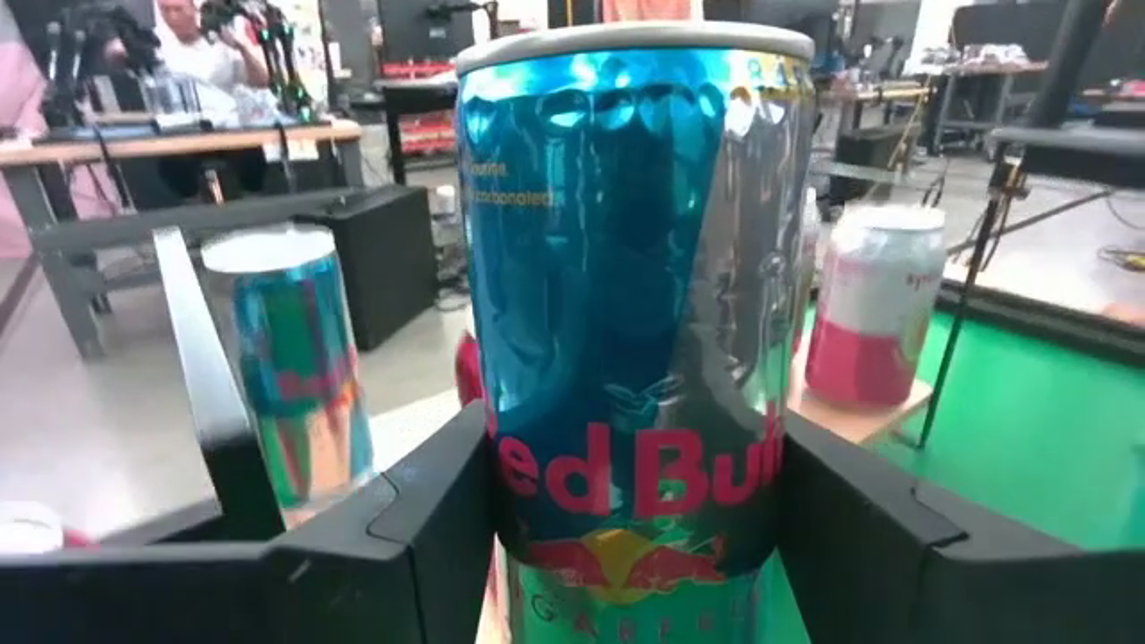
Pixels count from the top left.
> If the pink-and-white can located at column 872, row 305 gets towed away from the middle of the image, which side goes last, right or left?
left
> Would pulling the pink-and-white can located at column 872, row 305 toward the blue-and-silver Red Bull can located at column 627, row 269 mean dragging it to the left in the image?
yes
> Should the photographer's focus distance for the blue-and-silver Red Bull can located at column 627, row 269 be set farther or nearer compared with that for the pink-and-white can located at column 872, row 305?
nearer
